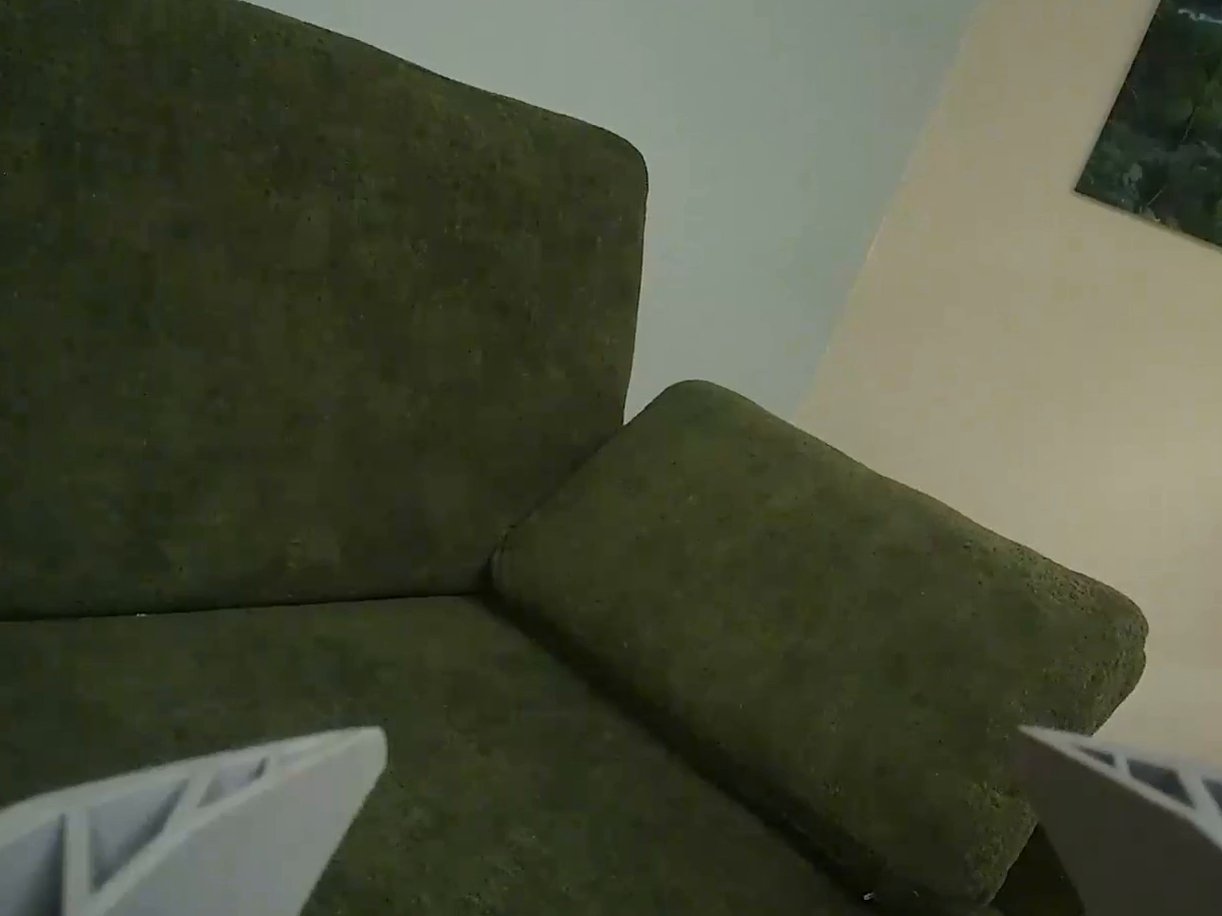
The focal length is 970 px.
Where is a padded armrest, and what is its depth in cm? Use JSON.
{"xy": [819, 631], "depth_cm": 68.9}
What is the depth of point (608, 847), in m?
0.616
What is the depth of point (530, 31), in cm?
120.7
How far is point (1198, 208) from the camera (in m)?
1.490
